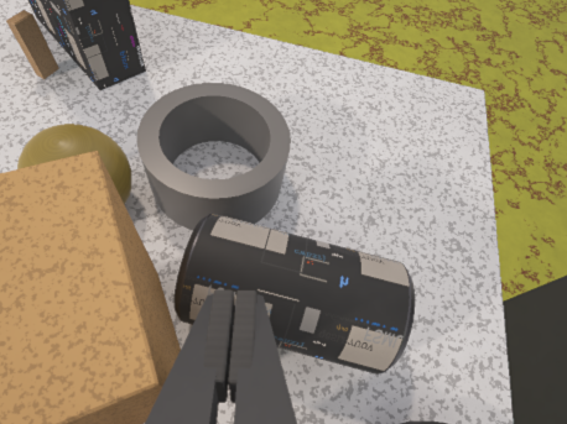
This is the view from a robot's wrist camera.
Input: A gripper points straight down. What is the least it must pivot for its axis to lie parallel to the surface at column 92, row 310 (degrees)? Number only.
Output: 90
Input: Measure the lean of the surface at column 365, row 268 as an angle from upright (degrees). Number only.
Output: 69
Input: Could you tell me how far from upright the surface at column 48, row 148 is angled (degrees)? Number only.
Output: 80
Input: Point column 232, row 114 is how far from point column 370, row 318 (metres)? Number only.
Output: 0.18
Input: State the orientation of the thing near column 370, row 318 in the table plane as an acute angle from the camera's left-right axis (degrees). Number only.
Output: 12
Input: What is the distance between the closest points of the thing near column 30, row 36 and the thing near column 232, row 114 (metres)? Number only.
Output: 0.14
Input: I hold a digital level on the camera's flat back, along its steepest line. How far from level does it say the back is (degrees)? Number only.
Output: 32
